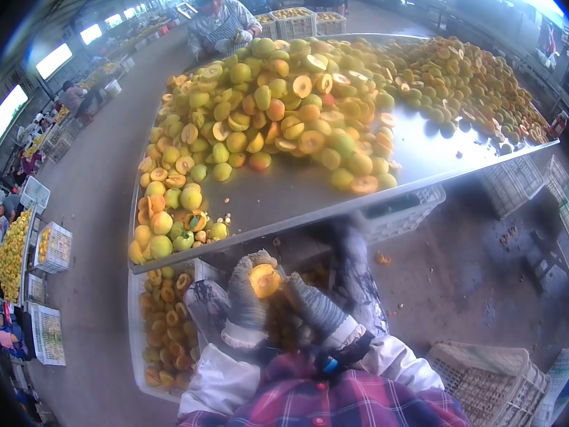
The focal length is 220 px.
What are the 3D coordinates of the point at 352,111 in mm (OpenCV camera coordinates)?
(197, -301, 574)

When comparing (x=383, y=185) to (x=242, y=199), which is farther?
(x=242, y=199)

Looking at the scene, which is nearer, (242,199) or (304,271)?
(242,199)

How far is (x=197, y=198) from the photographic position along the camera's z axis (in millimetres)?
572

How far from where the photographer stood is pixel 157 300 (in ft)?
2.157

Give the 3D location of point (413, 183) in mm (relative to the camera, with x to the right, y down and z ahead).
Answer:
(324, -78, 481)

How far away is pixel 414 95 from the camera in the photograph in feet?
2.101

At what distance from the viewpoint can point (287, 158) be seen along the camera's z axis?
63.9 cm

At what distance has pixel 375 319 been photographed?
0.421 m

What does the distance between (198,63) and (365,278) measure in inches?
57.12

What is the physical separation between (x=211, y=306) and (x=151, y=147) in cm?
61.0

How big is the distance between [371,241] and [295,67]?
69.1 centimetres

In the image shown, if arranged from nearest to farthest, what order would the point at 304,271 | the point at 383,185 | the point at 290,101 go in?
1. the point at 383,185
2. the point at 290,101
3. the point at 304,271

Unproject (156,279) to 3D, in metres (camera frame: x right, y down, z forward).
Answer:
(-0.499, 0.250, 0.718)

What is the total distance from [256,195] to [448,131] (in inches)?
28.11

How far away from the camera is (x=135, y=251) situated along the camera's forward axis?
491mm

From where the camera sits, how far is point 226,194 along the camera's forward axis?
606 mm

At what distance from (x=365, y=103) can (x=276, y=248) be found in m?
0.676

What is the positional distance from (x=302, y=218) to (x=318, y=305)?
215 millimetres

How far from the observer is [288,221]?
477 mm

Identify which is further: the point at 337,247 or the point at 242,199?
the point at 242,199

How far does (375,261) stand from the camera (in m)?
0.819

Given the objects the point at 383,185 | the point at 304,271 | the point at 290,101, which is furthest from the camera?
the point at 304,271
